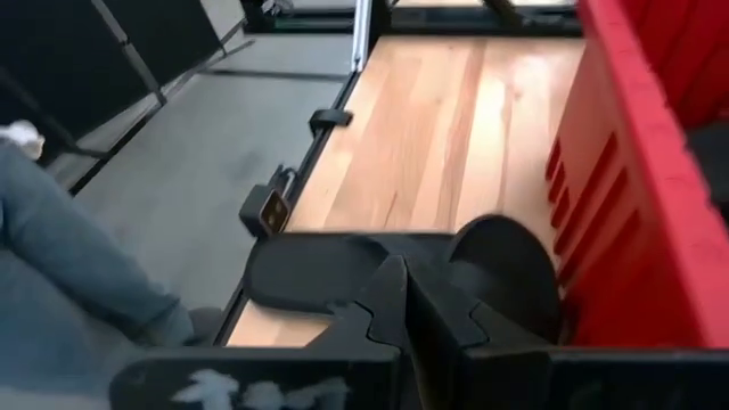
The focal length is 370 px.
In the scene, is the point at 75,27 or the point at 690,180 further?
the point at 75,27

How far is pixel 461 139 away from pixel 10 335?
829 mm

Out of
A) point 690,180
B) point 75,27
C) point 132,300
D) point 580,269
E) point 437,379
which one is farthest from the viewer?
point 75,27

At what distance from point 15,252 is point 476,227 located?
801mm

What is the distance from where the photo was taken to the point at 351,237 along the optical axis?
373 mm

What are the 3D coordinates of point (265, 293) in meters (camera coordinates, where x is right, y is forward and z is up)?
(-0.096, 0.353, -0.082)

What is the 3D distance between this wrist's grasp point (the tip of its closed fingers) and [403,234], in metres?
0.26

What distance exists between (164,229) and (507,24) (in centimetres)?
143.2

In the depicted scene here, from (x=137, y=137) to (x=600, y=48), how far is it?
214.8 centimetres

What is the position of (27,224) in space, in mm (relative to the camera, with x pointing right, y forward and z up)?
(-596, 641, -30)

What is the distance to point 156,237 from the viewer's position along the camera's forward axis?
1469mm

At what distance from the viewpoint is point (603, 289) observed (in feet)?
0.79

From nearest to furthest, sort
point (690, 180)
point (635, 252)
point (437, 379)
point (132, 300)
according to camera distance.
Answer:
point (437, 379) → point (690, 180) → point (635, 252) → point (132, 300)

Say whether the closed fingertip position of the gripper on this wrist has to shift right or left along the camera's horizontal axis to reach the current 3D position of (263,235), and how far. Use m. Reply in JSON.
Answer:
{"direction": "left", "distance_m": 0.120}

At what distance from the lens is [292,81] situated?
2.00 metres

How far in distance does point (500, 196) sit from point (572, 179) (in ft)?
0.32

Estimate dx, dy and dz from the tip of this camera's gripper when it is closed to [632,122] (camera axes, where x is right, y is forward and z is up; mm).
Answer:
(115, 63, 59)

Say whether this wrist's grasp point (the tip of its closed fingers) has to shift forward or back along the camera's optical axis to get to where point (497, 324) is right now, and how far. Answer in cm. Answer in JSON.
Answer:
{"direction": "back", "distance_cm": 4.4}

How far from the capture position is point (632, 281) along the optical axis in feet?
0.66

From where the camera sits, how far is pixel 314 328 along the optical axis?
34.7cm

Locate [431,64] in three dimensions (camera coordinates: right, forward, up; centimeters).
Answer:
(10.2, 57.8, 22.6)

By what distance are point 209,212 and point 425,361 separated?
1.57m

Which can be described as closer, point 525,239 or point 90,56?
point 525,239

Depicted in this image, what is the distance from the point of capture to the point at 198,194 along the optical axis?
5.176 ft

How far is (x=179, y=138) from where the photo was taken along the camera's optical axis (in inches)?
72.20

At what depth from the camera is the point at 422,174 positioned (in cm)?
44.4

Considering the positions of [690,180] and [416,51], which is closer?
[690,180]
